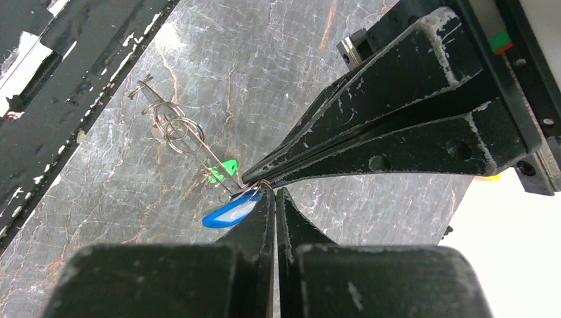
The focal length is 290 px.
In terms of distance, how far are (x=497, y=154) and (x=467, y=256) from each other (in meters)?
0.696

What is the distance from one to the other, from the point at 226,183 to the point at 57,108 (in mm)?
184

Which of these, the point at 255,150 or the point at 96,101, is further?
the point at 255,150

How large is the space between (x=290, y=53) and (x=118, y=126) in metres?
0.218

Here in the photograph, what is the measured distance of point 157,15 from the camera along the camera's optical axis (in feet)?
0.918

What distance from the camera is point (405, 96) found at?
94 millimetres

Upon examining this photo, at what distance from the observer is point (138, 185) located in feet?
1.002

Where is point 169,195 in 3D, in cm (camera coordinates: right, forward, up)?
(-12.4, 32.4, -4.0)

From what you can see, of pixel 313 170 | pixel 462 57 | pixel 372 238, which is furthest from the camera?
pixel 372 238

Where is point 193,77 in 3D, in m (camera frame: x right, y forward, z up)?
(-0.093, 0.310, 0.090)

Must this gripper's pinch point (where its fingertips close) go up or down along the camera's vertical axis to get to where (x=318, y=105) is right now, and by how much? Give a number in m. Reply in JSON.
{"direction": "up", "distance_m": 0.050}

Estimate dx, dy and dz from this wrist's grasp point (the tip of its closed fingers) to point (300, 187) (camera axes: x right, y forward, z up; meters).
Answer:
(0.032, 0.268, -0.024)

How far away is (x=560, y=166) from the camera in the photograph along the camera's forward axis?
0.092 metres

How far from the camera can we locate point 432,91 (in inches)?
3.36

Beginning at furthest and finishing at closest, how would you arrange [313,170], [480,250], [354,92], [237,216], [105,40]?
[480,250] > [105,40] > [237,216] > [313,170] > [354,92]

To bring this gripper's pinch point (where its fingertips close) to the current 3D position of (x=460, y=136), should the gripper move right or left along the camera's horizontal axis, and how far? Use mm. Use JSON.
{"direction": "right", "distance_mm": 57}

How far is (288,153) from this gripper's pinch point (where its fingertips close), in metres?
0.023

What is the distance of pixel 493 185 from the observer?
0.672 metres

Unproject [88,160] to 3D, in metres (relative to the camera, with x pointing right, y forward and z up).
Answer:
(-0.186, 0.277, -0.001)

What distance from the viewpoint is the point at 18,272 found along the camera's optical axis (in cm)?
26.9

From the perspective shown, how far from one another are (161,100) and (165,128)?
30mm

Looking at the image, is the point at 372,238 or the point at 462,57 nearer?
the point at 462,57

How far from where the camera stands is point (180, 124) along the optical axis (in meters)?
0.314

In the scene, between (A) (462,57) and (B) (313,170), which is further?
(B) (313,170)

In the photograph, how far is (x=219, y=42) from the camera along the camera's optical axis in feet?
1.035

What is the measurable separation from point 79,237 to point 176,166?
118 millimetres

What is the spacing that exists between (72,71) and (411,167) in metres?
0.291
